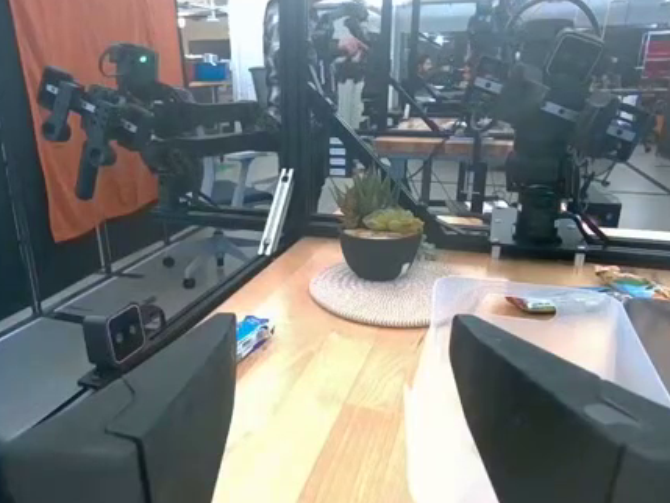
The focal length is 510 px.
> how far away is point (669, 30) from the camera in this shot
Point (669, 30) has a depth from the camera of 431.4 cm.
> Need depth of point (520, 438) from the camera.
Point (520, 438) appears at a camera distance of 8.4 cm.
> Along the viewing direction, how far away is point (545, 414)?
In this image, the depth of point (545, 414) is roughly 7.7 cm.
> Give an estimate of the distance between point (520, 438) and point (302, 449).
The distance from point (520, 438) to point (302, 449) is 29.7 cm.
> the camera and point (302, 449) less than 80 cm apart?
Yes.
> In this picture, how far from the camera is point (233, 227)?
The estimated depth of point (233, 227) from the camera is 87.2 cm.
